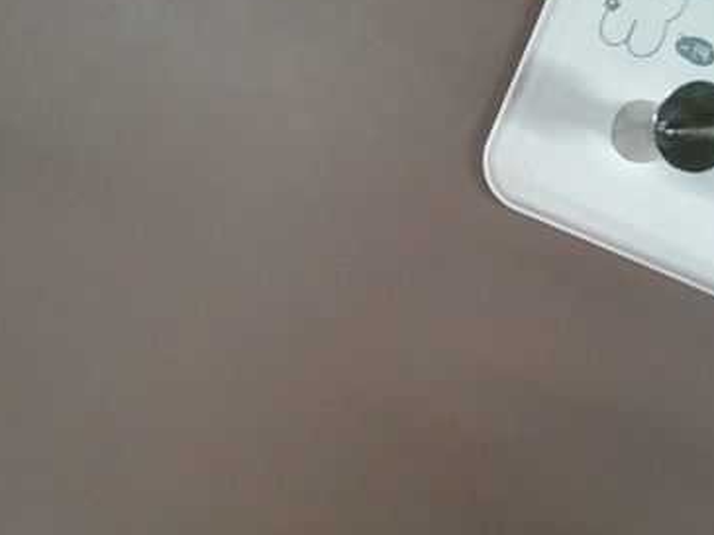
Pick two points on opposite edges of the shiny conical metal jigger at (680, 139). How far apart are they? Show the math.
Real span ≈ 4.0 cm
Opposite edges: (666, 99), (691, 171)
Span in the image = √((691 − 666)² + (171 − 99)²) = 76 px
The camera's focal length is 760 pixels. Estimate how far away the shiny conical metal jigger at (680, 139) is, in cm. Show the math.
Distance from the camera = focal length × real span / span in the image = 760 × 4.0 / 76 = 40.0 cm
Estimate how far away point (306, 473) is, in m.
0.56
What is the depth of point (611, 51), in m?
0.50
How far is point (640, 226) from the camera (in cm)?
52.3
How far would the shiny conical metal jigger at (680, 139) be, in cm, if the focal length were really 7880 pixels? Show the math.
Distance from the camera = focal length × real span / span in the image = 7880 × 4.0 / 76 = 414.7 cm
